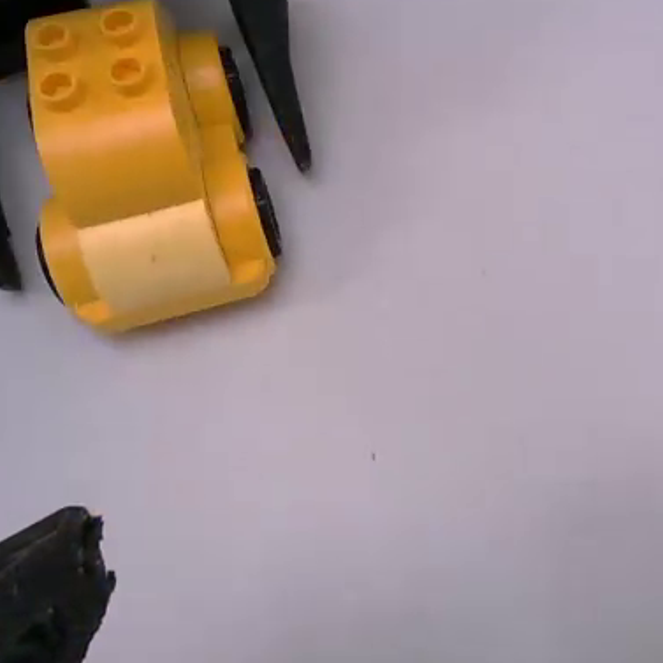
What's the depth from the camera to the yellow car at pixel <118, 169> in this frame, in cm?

16.2cm

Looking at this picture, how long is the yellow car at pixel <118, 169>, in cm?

8.0cm

